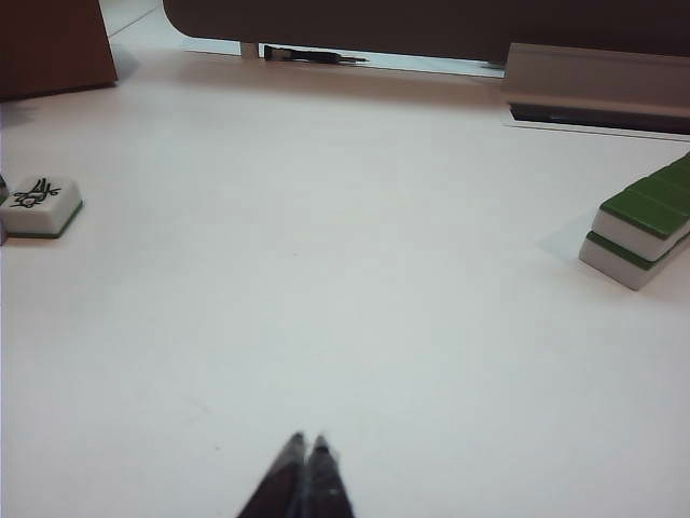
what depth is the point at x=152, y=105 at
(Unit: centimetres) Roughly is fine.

Roughly 50 centimetres.

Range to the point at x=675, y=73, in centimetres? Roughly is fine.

That's 58 centimetres.

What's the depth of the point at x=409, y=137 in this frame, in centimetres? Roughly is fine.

Roughly 48 centimetres.

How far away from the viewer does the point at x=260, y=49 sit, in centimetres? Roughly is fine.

64 centimetres from the camera.

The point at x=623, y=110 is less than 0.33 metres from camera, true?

no

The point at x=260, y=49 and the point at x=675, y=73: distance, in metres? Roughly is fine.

0.51 metres

